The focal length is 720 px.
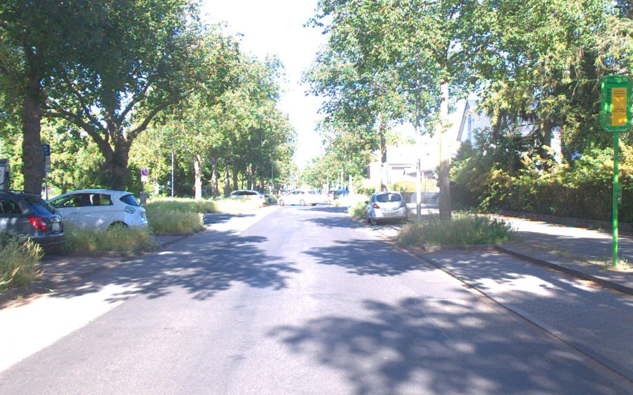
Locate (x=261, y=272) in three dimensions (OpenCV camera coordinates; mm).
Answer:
(-1018, 1333, 13428)

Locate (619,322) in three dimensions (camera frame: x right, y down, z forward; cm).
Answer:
(361, 143, 845)

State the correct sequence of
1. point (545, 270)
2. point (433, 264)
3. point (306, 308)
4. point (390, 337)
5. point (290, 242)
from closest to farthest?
1. point (390, 337)
2. point (306, 308)
3. point (545, 270)
4. point (433, 264)
5. point (290, 242)

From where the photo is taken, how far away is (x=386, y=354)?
6.83 metres

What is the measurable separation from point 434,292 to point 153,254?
949 cm

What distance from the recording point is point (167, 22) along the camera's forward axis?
21.9 m

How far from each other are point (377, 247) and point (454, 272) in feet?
19.3

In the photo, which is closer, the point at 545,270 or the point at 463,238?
the point at 545,270

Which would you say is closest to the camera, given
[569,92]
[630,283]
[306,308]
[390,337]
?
[390,337]

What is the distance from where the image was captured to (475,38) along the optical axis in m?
24.2

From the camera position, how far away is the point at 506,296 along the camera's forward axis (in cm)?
1079

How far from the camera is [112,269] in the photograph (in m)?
15.0

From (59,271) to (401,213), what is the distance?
20.3 meters

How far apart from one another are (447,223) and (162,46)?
10339 millimetres

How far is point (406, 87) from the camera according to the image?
124ft

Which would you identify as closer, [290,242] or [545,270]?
[545,270]

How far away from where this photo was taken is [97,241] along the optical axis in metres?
18.0

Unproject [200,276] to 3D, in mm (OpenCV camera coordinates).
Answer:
(-2078, 1360, 12999)

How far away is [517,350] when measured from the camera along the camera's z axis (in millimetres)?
7139

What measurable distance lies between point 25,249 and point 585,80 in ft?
73.3

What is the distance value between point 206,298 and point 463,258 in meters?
8.16

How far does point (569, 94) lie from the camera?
29.1 m
